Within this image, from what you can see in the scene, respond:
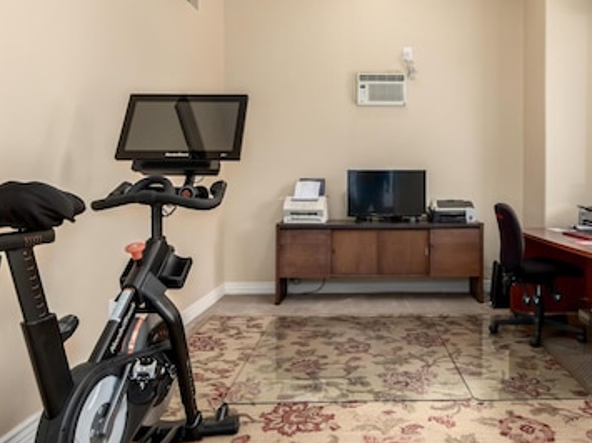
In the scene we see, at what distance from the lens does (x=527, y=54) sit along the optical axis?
408 centimetres

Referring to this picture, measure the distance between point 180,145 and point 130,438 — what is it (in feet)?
3.63

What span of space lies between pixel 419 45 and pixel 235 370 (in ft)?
10.9

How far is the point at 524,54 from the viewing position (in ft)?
13.6

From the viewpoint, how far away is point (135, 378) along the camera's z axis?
70.6 inches

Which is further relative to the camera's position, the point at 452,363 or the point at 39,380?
the point at 452,363

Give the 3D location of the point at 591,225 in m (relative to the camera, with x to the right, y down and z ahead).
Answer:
(2.31, 0.04, 3.33)

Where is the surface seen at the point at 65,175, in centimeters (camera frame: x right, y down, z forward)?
(-102, -22, 238)

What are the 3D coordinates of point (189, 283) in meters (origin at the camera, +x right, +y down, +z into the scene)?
(-0.78, 0.46, 3.87)

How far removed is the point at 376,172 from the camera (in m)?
4.36

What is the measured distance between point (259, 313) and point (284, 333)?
0.60 m

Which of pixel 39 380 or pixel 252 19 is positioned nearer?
pixel 39 380

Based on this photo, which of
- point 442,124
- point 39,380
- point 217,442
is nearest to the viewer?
point 39,380

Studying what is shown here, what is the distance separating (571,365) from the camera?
266 cm

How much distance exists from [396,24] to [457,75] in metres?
0.79

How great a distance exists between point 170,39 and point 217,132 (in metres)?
1.73

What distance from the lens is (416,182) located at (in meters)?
4.31

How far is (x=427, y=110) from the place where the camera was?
4.39m

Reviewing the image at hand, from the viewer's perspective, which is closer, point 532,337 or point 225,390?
point 225,390

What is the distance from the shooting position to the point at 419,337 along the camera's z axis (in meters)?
3.33

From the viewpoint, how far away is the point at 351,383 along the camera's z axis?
2.62m

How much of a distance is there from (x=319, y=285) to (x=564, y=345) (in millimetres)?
2337

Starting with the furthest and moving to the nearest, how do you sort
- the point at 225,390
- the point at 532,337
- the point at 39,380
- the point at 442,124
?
1. the point at 442,124
2. the point at 532,337
3. the point at 225,390
4. the point at 39,380
